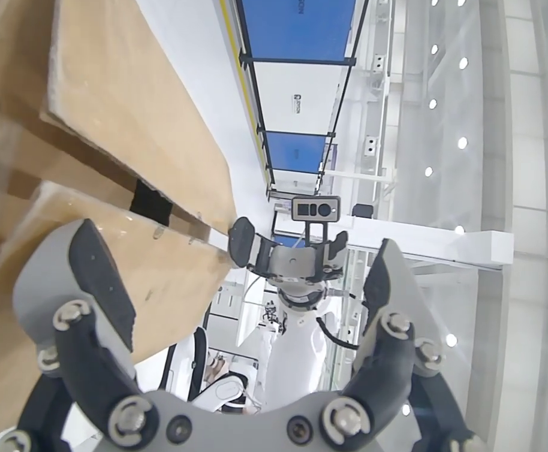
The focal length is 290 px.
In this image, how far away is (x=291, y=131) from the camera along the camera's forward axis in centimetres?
417.8

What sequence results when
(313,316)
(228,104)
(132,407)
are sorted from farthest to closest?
(228,104) > (313,316) > (132,407)

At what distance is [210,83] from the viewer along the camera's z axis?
2338mm

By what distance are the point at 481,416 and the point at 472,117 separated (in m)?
5.445

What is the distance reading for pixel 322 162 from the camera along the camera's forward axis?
488.1 centimetres

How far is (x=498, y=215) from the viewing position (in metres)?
5.292

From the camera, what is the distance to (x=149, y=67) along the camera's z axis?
15.9 cm

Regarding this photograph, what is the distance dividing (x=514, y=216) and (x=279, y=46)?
470.0 cm

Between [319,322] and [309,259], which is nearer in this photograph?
[309,259]

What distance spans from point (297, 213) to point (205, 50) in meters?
2.253

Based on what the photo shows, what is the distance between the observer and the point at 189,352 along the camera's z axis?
73.47 inches

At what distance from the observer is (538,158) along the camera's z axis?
4.830 m

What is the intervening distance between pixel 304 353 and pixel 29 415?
0.423m

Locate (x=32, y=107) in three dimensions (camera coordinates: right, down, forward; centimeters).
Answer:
(-9.4, -4.6, 9.8)

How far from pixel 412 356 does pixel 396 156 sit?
24.096ft

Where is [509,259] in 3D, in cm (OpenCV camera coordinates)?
(382.6, 54.6, 492.0)

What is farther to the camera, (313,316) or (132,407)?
(313,316)

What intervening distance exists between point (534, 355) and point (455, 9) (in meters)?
6.603

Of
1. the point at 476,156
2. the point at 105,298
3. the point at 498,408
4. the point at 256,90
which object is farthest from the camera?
the point at 476,156

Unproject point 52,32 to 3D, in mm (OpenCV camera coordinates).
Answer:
(-92, -81, 105)

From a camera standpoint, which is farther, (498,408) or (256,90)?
(498,408)

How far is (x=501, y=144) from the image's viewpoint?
534.2 centimetres

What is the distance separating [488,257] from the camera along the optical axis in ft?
16.331
